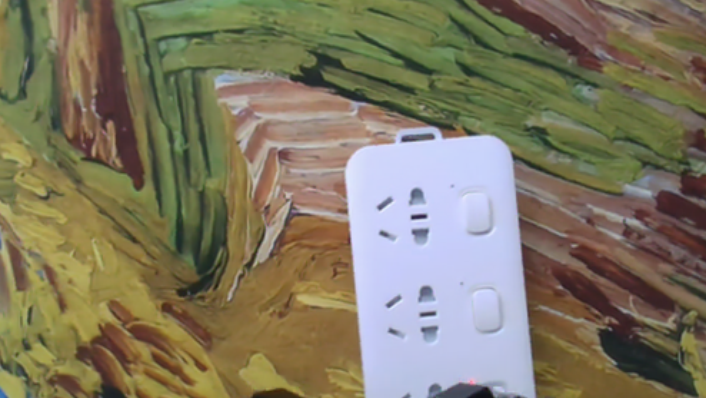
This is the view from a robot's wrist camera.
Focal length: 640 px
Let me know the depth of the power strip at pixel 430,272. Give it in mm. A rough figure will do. approx. 269 mm
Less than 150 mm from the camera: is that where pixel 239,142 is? no
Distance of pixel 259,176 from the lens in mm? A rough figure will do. approx. 299 mm
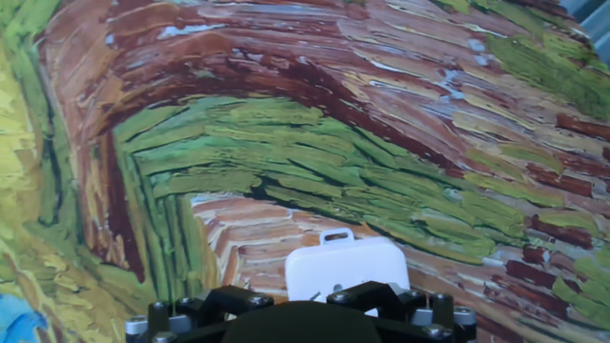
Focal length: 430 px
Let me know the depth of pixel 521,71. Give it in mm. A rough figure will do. approx. 287 mm
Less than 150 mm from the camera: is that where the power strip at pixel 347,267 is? no
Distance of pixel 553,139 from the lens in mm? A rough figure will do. approx. 289 mm
